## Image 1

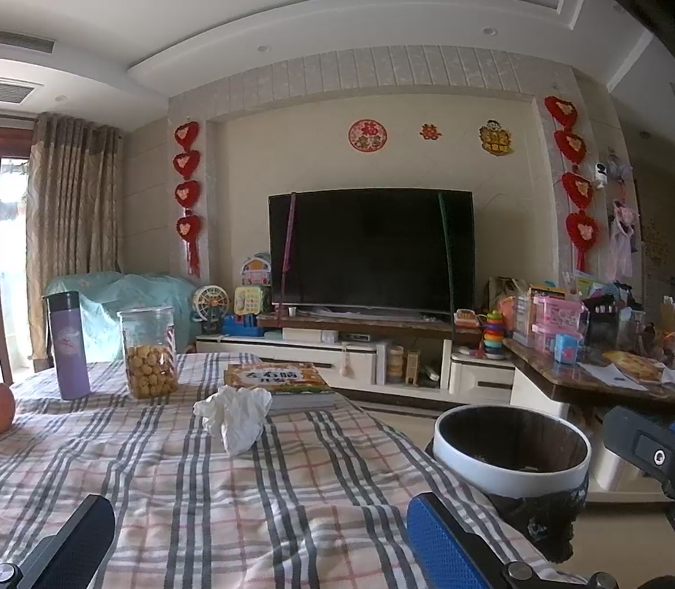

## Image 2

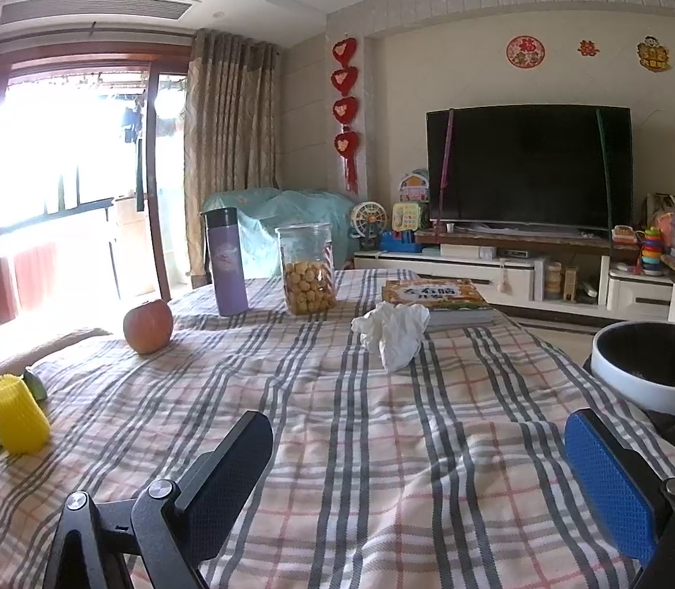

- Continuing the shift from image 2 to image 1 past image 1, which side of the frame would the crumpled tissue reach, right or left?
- Left.
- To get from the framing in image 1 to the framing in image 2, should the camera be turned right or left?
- Left.
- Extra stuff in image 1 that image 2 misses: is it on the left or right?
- Right.
